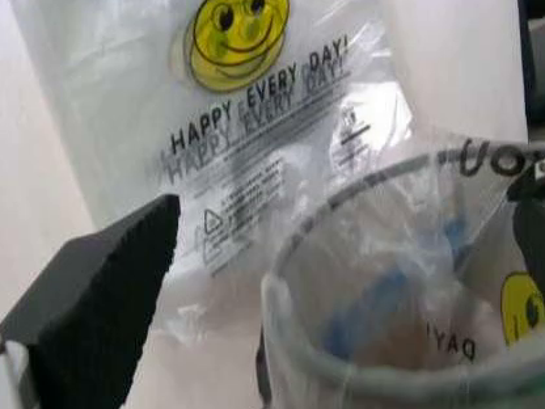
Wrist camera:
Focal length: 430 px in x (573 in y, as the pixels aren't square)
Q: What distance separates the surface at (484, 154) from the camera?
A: roughly 0.331 metres
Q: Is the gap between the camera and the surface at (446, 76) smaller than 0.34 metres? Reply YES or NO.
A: NO
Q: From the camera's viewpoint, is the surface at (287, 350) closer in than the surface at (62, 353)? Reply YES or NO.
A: NO
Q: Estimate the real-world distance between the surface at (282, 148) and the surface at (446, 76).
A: roughly 0.303 metres
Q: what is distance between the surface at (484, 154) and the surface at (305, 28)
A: roughly 0.214 metres
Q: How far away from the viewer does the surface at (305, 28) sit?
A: roughly 0.455 metres
